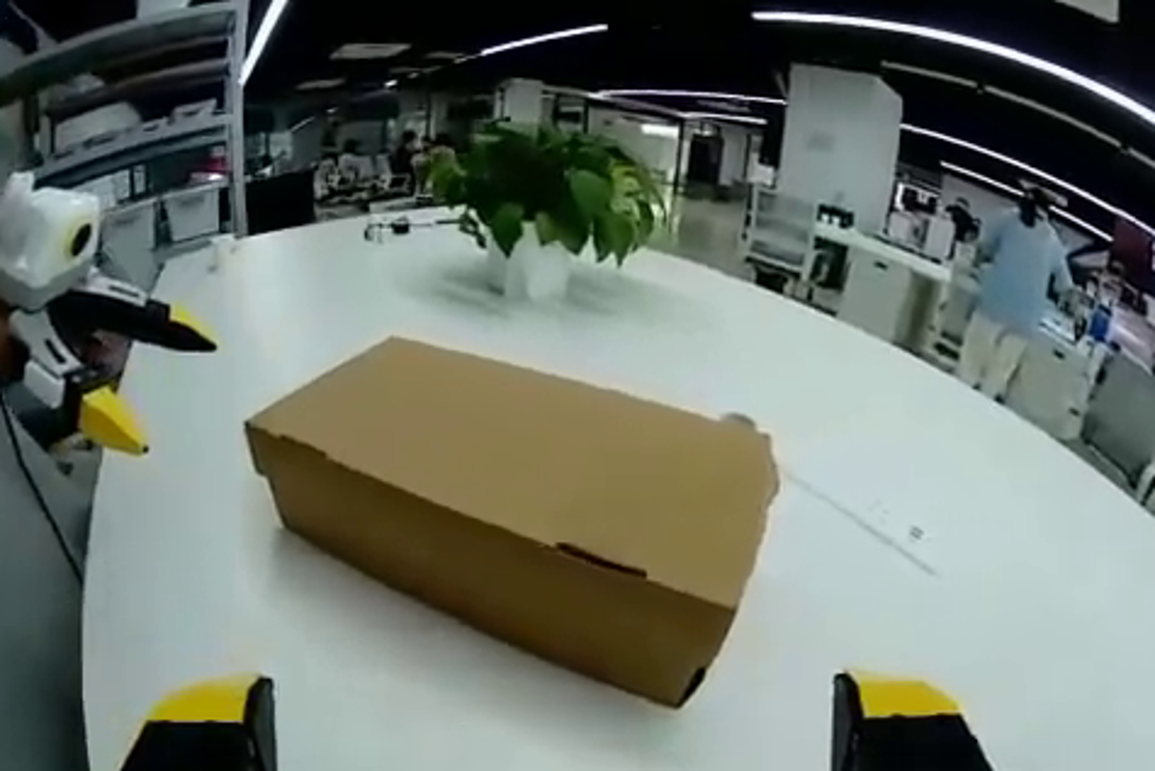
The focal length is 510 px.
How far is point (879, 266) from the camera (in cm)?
238.4
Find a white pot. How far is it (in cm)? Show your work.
Position in the image: (536, 273)
Endpoints: (489, 263), (570, 263)
Size in the image = 570 - 489 = 81 px
True size ≈ 12.9 cm
Distance = focal length · true size / size in the image = 510 · 12.9 / 81 = 81.2 cm
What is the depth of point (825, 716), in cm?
23.3
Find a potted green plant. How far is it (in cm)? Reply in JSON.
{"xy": [545, 193], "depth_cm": 65.7}
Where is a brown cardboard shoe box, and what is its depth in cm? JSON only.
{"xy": [584, 521], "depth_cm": 22.6}
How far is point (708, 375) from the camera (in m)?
0.591
